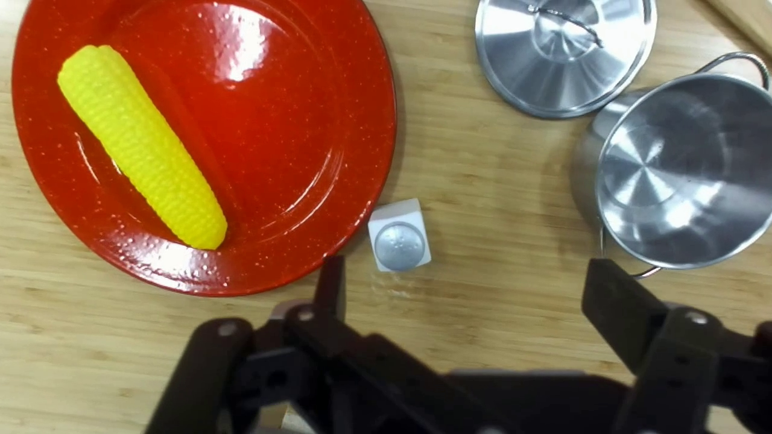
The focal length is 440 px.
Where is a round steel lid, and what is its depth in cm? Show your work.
Position in the image: (564, 49)
Opposite edges: (479, 59), (645, 59)
Size in pixels = 645 - 479 = 166 px
Physical size ≈ 11.3 cm
Depth = focal length · physical size / size in pixels = 440 · 11.3 / 166 = 30.0 cm
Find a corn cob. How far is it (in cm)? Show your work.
Position in the image: (100, 86)
Opposite edges: (120, 169), (172, 130)
Size in pixels = √((172 - 120)² + (169 - 130)²) = 65 px
Physical size ≈ 4.1 cm
Depth = focal length · physical size / size in pixels = 440 · 4.1 / 65 = 27.8 cm
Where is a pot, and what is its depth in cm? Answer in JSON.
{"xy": [671, 167], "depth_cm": 31.1}
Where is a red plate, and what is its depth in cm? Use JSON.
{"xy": [263, 71], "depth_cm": 31.1}
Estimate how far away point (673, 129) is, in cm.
30.1
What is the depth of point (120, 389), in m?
0.374
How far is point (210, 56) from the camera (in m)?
0.307
